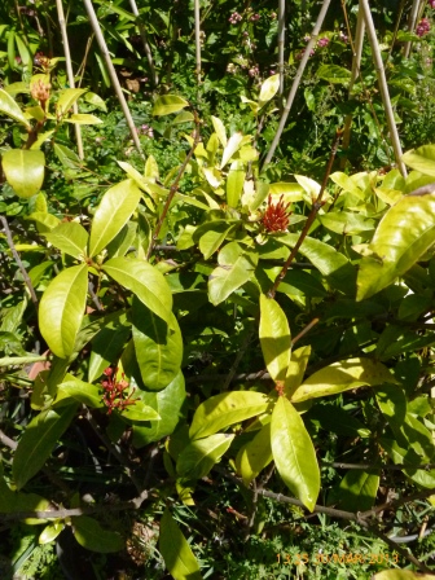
Input: For my depth test, please say which of the spot at pixel x=196, y=460 and the stem near x=310, y=216 is the farther object. Use a full sentence.
Output: Of the spot at pixel x=196, y=460 and the stem near x=310, y=216, the more remote from the camera is the spot at pixel x=196, y=460.
Input: Are the camera and the green leaf near x=294, y=453 separated by more than 0.4 meters?
Output: Yes
Input: Please tell me the depth of the reddish new growth near x=115, y=391 as seen from the camera. [m] A rough figure will do. Use a full sentence.
Output: The camera depth at the reddish new growth near x=115, y=391 is 1.18 meters.
Input: Could you tell me how far apart the spot at pixel x=153, y=385 and the stem near x=310, y=216 really are in m? A rough figure will do. Use a full sentence.
Output: The distance from the spot at pixel x=153, y=385 to the stem near x=310, y=216 is 0.30 meters.
Input: What's the camera depth reading for the spot at pixel x=282, y=370 in m? A rough figure will do. Use a full sentence.
Output: The estimated depth of the spot at pixel x=282, y=370 from the camera is 1.16 meters.
Input: Can you tell how far the spot at pixel x=153, y=385 is from the camera in m? A rough figure will do. Tell me briefly.
Output: The spot at pixel x=153, y=385 sits 1.17 meters from the camera.
Input: Guess how far the spot at pixel x=263, y=259 is from the lens. [m] A rough figure will do. Use a full sentence.
Output: The spot at pixel x=263, y=259 lies at roughly 1.29 meters from the camera.
